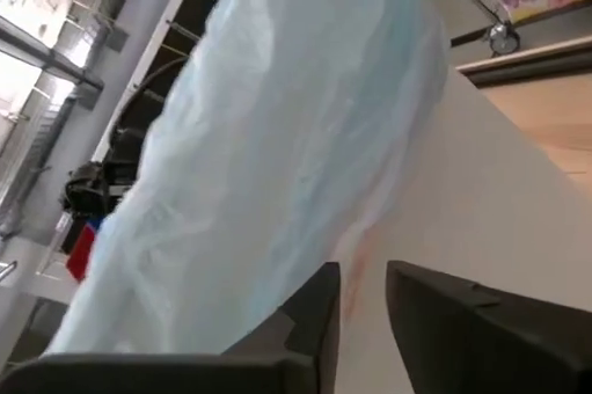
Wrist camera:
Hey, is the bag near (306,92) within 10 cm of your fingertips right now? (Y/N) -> Y
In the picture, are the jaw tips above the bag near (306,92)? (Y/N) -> N
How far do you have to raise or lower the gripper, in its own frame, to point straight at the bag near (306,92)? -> up by 4.9 cm
